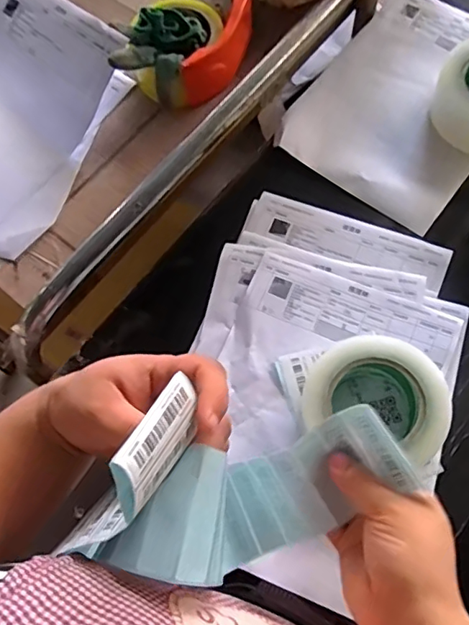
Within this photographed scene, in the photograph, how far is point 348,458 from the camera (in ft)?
1.168

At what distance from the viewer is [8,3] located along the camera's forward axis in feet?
2.106

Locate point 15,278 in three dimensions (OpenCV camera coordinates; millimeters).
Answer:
(-218, -32, 543)

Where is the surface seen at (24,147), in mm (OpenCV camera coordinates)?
(-222, -172, 592)

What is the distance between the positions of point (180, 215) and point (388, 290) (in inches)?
9.82

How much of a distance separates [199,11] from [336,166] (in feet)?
0.702

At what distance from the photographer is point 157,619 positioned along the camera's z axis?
25.6 centimetres

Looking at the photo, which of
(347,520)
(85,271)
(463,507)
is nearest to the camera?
(347,520)

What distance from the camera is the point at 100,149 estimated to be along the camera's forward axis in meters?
0.598

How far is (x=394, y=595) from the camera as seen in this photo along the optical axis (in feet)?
0.966

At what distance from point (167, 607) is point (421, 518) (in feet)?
0.509

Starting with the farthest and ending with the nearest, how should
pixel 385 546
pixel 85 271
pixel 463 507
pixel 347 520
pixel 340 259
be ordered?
pixel 340 259 → pixel 85 271 → pixel 463 507 → pixel 347 520 → pixel 385 546

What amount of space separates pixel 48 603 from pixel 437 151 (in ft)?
1.880

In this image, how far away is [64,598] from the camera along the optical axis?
24.7cm

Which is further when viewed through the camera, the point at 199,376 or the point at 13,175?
the point at 13,175

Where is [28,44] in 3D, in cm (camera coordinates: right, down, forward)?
(-22.3, -28.8, 61.7)

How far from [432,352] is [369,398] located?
7.8 centimetres

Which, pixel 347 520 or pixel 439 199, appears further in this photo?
pixel 439 199

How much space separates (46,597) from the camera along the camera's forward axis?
0.246 metres

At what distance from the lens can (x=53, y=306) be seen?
0.493 m

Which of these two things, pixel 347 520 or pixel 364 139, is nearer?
pixel 347 520

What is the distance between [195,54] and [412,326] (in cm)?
35.1

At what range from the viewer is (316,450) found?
1.191ft
